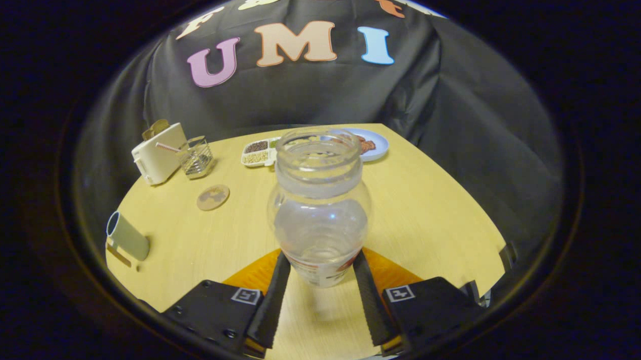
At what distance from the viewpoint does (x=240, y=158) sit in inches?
18.35

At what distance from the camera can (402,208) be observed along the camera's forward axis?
0.897 feet

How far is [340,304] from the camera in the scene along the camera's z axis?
0.486 ft

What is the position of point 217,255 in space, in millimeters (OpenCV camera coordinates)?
(-172, 141, 207)

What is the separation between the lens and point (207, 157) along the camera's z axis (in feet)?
1.34

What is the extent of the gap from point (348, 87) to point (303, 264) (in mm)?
789

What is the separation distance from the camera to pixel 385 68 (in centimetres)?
55.7

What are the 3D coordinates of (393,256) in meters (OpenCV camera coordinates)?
(0.106, 0.127, 0.200)

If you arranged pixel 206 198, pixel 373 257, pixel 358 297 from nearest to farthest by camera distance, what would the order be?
pixel 373 257, pixel 358 297, pixel 206 198

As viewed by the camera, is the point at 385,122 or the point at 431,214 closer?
the point at 431,214

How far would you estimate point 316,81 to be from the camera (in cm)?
61.6

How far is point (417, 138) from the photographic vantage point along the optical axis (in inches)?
32.31

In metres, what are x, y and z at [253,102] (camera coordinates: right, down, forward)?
(-0.318, -0.423, 0.656)

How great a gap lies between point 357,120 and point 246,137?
526 millimetres

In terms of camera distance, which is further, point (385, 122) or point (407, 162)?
point (385, 122)

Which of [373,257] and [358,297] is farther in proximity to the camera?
[358,297]

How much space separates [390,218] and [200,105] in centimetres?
97.4

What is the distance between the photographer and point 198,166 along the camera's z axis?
1.244 ft

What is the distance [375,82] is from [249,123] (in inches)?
25.59

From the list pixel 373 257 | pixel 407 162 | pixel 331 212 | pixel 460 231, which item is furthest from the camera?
pixel 407 162

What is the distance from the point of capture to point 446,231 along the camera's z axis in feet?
0.71

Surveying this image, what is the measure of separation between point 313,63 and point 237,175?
621 millimetres

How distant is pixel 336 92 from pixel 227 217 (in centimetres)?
71.1
